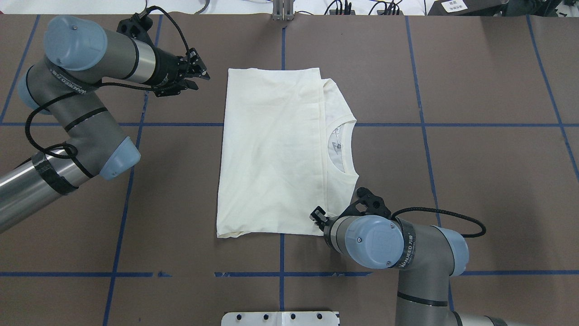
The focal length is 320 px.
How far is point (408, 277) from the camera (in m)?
0.495
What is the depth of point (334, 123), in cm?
89.5
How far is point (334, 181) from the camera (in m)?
0.834
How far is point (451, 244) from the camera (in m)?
0.492
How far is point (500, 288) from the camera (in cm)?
75.7
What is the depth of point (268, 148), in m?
0.863
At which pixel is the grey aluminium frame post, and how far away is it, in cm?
(282, 10), 99.4 cm
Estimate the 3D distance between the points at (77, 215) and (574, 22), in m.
1.602
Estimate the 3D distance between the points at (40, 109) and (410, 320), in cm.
68.4
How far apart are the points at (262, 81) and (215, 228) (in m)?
0.439
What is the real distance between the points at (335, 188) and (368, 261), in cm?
37.9
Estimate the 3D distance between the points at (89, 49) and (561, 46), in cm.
130.5
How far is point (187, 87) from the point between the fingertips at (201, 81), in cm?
4.3
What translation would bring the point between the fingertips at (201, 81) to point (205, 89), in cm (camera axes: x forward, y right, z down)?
17.4, -3.7, -1.9
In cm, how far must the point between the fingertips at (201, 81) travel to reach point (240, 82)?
18.3
